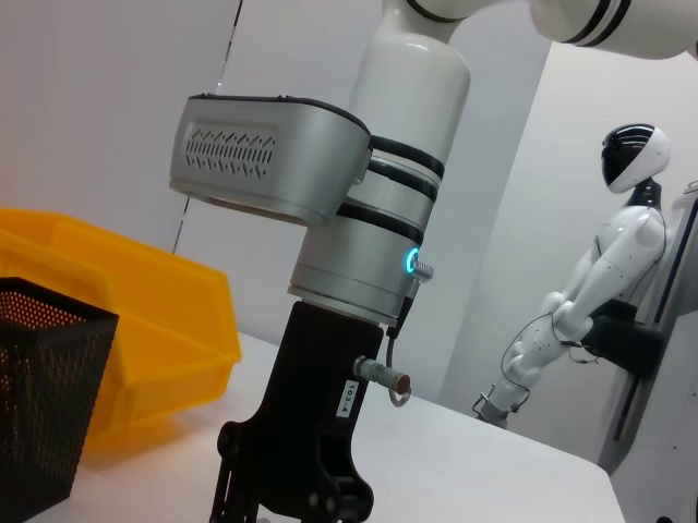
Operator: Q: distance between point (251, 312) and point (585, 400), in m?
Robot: 1.90 meters
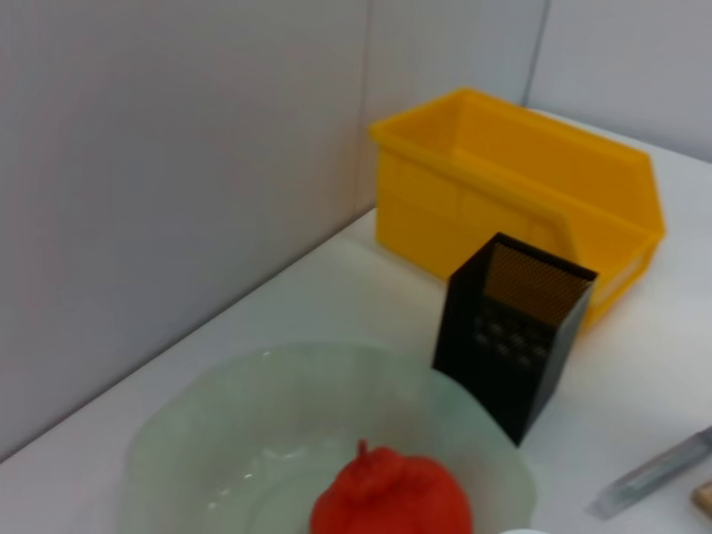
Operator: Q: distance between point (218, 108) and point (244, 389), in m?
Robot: 0.19 meters
